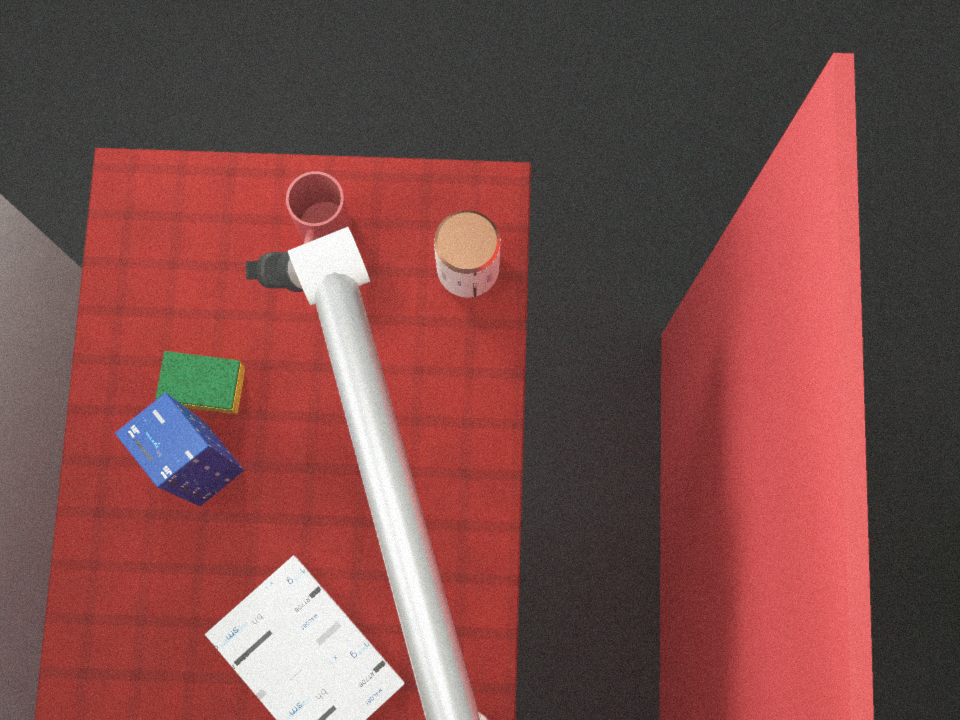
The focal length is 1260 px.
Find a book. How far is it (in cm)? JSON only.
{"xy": [303, 651], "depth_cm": 139.6}
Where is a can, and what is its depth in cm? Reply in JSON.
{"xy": [467, 253], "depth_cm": 139.7}
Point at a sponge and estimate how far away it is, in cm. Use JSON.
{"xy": [202, 381], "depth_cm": 143.9}
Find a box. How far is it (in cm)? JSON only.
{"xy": [179, 451], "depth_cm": 126.2}
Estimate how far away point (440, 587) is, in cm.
107.0
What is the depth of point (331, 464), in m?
1.46
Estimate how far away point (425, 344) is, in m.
1.49
